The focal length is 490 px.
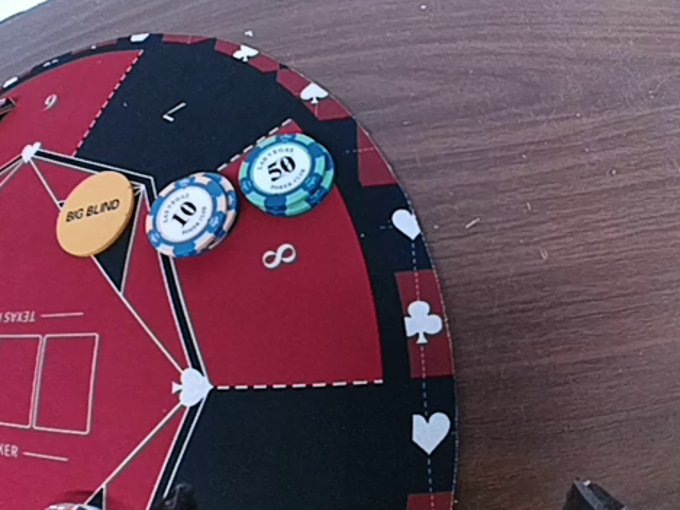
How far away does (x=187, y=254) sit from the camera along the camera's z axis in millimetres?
205

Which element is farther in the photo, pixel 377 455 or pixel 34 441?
pixel 34 441

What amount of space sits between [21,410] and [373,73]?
0.802 ft

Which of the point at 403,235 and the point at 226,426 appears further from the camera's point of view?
the point at 403,235

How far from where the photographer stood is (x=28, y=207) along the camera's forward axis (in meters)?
0.250

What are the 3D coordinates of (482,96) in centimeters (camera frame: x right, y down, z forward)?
(6.9, -7.8, 22.5)

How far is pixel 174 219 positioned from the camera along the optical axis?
0.692 feet

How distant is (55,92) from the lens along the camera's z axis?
0.294 meters

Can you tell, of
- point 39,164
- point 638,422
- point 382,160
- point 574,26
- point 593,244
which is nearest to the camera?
point 638,422

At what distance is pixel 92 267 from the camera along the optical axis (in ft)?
0.725

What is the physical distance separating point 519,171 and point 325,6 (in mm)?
164

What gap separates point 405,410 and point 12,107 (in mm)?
340

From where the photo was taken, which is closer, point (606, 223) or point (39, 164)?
point (606, 223)

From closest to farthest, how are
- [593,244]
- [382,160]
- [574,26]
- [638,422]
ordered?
[638,422] → [593,244] → [382,160] → [574,26]

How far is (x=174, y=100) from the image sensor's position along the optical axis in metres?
0.260

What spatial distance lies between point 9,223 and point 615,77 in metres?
0.349

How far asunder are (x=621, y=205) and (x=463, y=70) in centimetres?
10.5

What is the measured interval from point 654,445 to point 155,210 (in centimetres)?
22.9

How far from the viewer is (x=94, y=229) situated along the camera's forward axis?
0.226 m

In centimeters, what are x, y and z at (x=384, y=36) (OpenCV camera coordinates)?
(2.4, -12.2, 25.6)

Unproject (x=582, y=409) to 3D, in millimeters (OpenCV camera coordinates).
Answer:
(87, 56, 157)

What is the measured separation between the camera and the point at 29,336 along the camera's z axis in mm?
211

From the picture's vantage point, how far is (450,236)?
7.72 inches
